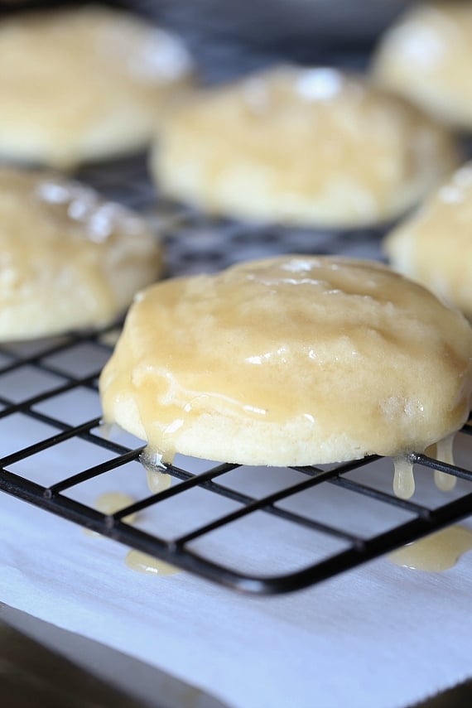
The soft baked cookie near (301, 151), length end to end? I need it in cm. About 6.9 centimeters.
